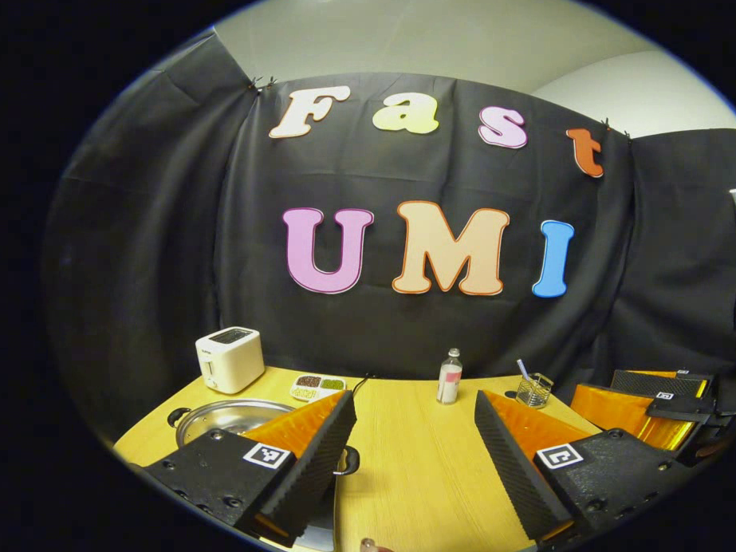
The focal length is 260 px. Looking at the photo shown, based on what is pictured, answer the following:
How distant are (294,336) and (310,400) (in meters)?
0.311

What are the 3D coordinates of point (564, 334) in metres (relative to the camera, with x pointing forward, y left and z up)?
(0.668, -0.667, -0.233)

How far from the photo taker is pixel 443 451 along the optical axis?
403 millimetres

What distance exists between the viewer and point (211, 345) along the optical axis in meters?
0.572

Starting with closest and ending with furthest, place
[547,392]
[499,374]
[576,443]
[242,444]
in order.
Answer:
[576,443] → [242,444] → [547,392] → [499,374]

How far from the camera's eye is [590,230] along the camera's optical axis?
2.016 ft

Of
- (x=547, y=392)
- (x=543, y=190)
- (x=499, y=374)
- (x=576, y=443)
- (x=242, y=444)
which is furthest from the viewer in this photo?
(x=499, y=374)

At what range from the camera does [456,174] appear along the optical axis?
2.300 feet

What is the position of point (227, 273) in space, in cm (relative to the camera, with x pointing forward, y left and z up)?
(82.1, 51.0, 1.4)

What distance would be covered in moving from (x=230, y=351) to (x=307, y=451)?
0.630 meters

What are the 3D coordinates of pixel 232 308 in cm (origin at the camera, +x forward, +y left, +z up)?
(83.7, 50.4, -12.7)

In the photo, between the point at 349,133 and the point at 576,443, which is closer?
the point at 576,443

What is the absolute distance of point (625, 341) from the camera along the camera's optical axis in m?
0.524

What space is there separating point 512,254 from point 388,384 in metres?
0.602

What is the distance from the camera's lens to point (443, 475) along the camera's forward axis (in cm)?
32.4

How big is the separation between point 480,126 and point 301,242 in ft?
2.456

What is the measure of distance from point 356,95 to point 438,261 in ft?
2.518

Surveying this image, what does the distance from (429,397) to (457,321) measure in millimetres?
278

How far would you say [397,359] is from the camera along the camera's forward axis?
2.579 feet

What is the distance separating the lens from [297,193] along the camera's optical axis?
0.793 meters

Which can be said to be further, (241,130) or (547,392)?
(241,130)

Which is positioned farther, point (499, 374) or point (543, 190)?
point (499, 374)

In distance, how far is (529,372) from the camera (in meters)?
0.720
